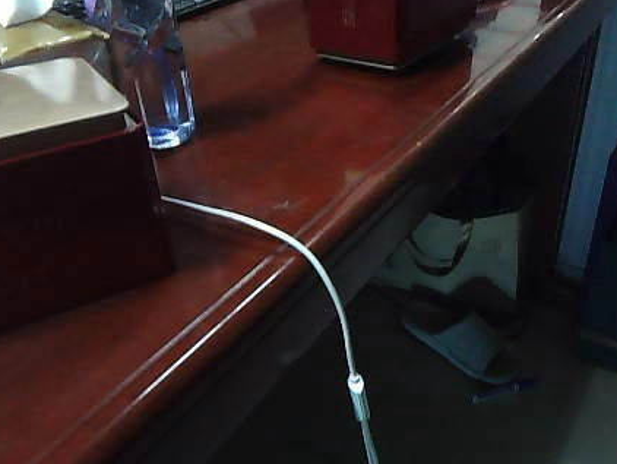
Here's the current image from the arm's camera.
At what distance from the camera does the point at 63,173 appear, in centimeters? I'd estimate 30.4 cm.
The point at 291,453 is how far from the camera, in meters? Estimated at 1.178 m.
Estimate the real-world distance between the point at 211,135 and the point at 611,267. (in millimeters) About 962 mm.
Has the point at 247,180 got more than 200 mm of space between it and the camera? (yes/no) yes
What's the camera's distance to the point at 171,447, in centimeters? Approximately 29.1 cm.
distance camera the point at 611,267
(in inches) About 47.9 in.
